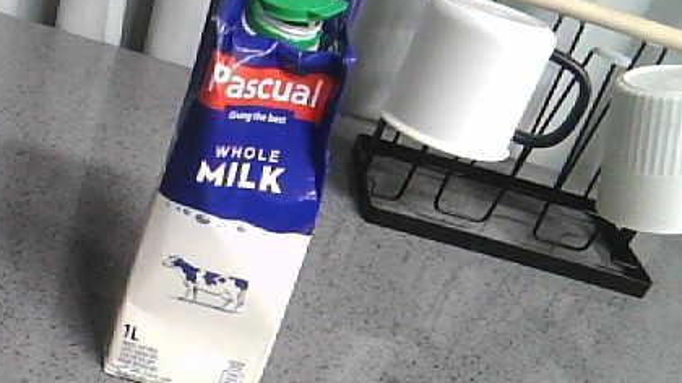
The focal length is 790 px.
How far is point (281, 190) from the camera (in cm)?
32.0
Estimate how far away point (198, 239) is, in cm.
32.6
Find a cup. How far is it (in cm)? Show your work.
Position in the image: (671, 111)
Opposite edges: (676, 65), (676, 232)
Apparent size = 232 − 65 = 167 px
True size ≈ 11.2 cm
Depth = focal length × true size ÷ apparent size = 790 × 11.2 ÷ 167 = 53.0 cm
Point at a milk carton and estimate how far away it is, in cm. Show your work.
Position in the image: (234, 206)
Opposite edges: (171, 151), (320, 195)
Apparent size = √((320 − 171)² + (195 − 151)²) = 155 px
True size ≈ 6.3 cm
Depth = focal length × true size ÷ apparent size = 790 × 6.3 ÷ 155 = 32.1 cm
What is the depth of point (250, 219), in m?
0.322
